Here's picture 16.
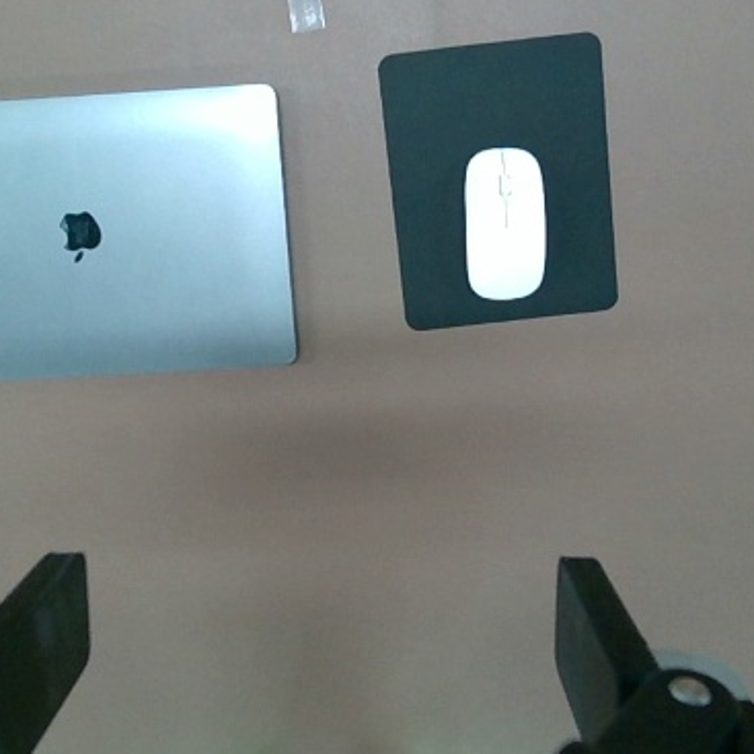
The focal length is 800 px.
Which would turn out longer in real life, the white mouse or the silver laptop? the silver laptop
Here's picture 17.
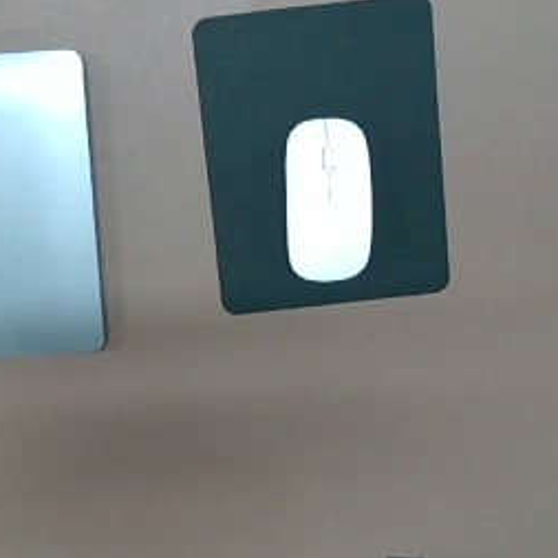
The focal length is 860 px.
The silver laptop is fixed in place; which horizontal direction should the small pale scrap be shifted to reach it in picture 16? left
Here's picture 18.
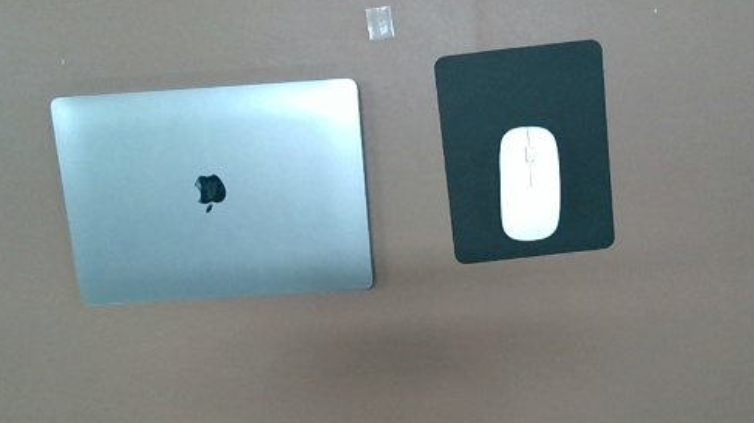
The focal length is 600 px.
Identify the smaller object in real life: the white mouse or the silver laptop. the white mouse
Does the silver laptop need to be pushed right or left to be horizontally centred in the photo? right
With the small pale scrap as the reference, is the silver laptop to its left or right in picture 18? left
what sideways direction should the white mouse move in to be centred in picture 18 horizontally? left
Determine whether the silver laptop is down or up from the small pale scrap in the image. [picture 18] down
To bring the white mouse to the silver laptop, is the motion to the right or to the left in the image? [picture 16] left
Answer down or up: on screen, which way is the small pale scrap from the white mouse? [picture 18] up
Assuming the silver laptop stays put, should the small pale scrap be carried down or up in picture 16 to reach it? down
